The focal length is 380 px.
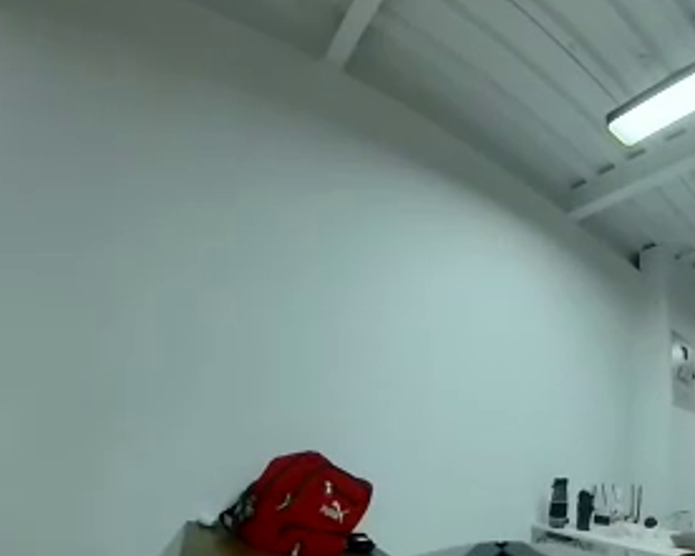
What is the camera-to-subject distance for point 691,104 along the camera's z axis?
43.70 inches

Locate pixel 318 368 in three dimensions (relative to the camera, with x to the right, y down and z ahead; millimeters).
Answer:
(-112, 320, 1383)

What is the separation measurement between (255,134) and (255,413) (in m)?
1.067

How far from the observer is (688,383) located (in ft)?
6.539

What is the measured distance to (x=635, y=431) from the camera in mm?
1907

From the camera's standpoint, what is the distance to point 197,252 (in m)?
1.384

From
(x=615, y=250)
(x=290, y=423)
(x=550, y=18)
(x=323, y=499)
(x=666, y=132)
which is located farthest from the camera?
(x=615, y=250)

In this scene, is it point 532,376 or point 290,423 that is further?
point 532,376

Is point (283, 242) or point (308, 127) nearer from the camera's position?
point (283, 242)

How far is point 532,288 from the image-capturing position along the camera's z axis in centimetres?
190.8

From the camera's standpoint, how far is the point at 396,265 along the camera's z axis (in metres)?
1.639

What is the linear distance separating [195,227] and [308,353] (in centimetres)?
59.2

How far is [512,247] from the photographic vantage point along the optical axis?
6.355 feet

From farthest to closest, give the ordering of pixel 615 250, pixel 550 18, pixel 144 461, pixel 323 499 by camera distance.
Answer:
pixel 615 250, pixel 550 18, pixel 144 461, pixel 323 499

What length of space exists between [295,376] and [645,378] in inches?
92.20

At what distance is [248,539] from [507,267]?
166.7 centimetres

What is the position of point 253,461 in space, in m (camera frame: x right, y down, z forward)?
(-0.339, 0.581, 1.203)

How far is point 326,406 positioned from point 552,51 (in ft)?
6.164

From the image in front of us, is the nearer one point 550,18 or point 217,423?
point 217,423

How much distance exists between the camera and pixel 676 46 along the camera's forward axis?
125.2cm

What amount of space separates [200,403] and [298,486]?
0.421 metres

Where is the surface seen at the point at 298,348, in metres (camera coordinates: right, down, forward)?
(-0.179, 0.245, 1.387)

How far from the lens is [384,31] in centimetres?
179.0
